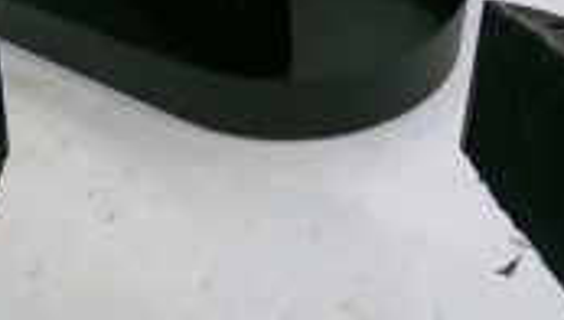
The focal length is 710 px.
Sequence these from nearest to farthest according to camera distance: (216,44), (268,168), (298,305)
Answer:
(298,305)
(268,168)
(216,44)

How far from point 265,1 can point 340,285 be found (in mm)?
110

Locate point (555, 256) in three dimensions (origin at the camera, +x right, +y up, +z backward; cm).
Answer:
(3.3, -1.2, -9.5)

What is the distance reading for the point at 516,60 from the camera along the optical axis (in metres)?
0.100

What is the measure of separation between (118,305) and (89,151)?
0.239 ft

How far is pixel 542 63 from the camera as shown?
0.095 m

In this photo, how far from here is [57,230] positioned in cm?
24.1

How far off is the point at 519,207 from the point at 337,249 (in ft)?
0.452

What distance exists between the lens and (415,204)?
25.0 centimetres

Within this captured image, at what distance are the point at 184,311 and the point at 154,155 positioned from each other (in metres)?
0.071

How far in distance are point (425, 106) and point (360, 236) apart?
73mm

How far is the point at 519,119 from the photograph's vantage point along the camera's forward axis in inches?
3.95

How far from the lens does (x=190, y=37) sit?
0.318m

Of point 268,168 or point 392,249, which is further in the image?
point 268,168

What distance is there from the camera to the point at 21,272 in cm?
22.9

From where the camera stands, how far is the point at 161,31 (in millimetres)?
329

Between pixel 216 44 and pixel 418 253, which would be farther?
pixel 216 44

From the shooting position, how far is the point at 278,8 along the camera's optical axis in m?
0.276

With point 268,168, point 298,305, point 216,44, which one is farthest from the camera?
point 216,44

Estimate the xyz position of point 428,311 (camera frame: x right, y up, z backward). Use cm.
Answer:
(4.2, -4.4, -22.1)

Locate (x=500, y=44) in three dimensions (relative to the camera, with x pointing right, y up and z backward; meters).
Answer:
(0.030, 0.017, -0.104)

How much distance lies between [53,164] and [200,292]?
0.271ft
